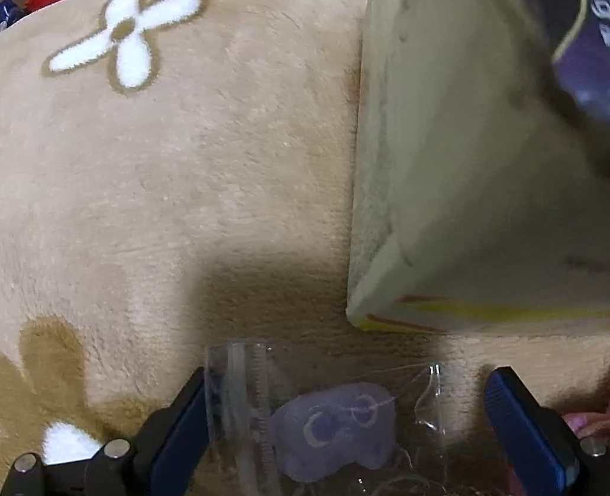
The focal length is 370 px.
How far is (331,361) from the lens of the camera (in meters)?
0.11

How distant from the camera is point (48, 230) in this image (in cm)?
12.8

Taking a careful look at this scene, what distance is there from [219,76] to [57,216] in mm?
91

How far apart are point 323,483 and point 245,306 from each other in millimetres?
63

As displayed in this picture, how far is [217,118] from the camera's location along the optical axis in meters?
0.14

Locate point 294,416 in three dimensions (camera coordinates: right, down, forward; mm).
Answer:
(-4, 50, 101)

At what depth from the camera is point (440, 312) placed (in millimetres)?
62

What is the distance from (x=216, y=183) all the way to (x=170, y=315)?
4.9 centimetres

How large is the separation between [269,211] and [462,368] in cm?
8.6

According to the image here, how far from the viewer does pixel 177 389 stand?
0.360 feet

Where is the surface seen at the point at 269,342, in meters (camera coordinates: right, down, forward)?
(-0.012, 0.030, 0.114)

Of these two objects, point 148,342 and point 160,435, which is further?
point 148,342

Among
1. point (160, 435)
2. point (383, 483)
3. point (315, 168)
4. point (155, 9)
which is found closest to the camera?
point (160, 435)

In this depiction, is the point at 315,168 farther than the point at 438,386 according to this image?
Yes

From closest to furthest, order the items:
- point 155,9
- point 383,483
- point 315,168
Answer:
point 383,483 < point 315,168 < point 155,9

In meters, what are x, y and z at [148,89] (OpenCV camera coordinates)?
(-0.073, -0.072, 0.145)

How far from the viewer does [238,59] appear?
14.8cm

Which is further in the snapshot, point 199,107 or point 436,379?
point 199,107

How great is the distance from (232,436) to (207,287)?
49 millimetres

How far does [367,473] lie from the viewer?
10.0 cm

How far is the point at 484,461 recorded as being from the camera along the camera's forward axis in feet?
0.33

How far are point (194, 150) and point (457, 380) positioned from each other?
0.13 m

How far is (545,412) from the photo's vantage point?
0.07m
